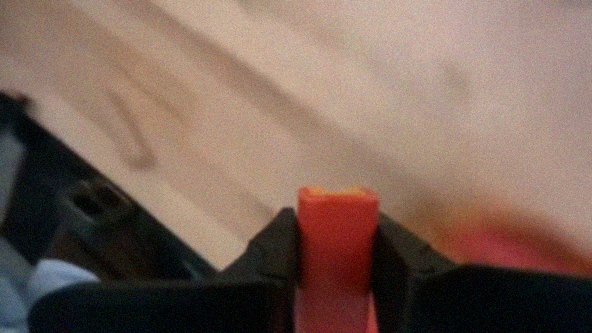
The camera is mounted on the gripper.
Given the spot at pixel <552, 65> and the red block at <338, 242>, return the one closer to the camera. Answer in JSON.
{"estimate": "red block at <338, 242>"}

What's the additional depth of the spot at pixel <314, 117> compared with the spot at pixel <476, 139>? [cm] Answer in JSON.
{"estimate_cm": 4}

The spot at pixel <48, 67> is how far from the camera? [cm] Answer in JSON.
{"estimate_cm": 33}

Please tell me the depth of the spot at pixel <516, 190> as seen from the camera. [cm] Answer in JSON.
{"estimate_cm": 20}

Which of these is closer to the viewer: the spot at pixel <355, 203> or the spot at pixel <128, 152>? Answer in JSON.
{"estimate": "spot at pixel <355, 203>"}

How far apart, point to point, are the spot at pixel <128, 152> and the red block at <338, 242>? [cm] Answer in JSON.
{"estimate_cm": 30}

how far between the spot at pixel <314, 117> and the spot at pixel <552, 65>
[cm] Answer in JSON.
{"estimate_cm": 16}

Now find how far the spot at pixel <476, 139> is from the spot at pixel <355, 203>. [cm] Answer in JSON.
{"estimate_cm": 16}

